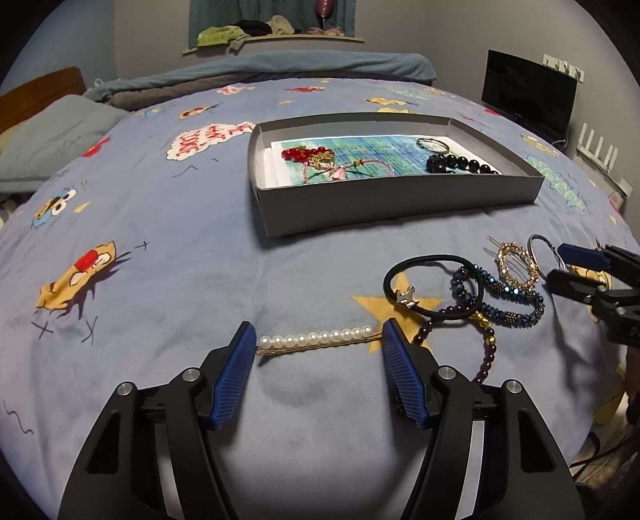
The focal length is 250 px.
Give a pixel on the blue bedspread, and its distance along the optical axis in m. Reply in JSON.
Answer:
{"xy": [168, 248], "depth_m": 0.161}

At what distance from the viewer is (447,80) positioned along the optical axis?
1.499m

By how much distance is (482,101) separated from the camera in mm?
1203

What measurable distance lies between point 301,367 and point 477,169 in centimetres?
27.9

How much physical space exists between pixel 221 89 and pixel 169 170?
2.302ft

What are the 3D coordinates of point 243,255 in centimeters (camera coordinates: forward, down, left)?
(15.2, -0.6, 4.8)

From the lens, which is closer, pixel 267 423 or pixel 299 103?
pixel 267 423

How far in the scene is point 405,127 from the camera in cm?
29.7

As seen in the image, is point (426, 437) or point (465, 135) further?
point (465, 135)

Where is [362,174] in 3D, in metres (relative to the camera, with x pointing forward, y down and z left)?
(0.217, -0.084, -0.040)

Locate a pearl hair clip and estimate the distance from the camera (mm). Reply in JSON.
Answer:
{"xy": [316, 339], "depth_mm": 111}

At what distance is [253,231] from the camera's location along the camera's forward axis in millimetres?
170

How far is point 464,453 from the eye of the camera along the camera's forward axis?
0.128 feet

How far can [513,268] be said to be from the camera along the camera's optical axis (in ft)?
0.441

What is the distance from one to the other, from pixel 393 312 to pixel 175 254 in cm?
14.9

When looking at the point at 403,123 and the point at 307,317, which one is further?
the point at 403,123

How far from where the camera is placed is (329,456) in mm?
80

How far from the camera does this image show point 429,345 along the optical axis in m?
0.114

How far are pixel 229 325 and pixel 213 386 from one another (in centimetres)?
4.7
